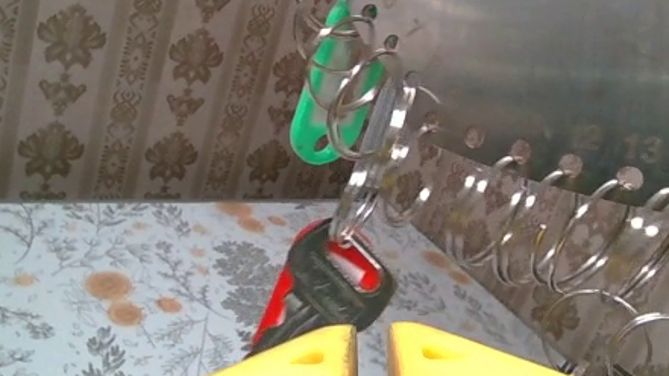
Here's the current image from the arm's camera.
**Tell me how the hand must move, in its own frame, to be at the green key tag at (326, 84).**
left: 0.010 metres, then up: 0.021 metres, then forward: 0.063 metres

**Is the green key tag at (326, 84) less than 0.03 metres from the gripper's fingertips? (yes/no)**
no

